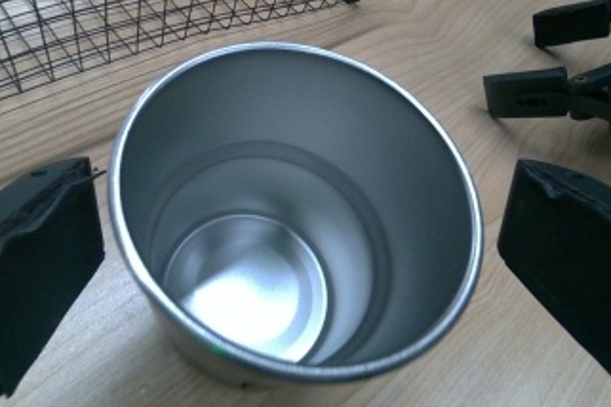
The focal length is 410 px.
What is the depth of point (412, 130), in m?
0.106
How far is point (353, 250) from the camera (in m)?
0.137
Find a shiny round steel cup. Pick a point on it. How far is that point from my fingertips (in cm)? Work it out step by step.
Where the fingertips would meet: pixel (311, 186), depth ≈ 11.2 cm
Shiny round steel cup: pixel (295, 212), depth ≈ 15.0 cm
Forward = object depth − fingertip depth = 15.0 − 11.2 = 3.8 cm
Right of the fingertips ≈ -0.2 cm
Down from the fingertips ≈ 1.0 cm
Straight-line distance = √(forward² + right² + down²) = √(3.8² + (-0.2)² + 1.0²) = 3.9 cm
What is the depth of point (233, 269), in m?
0.152
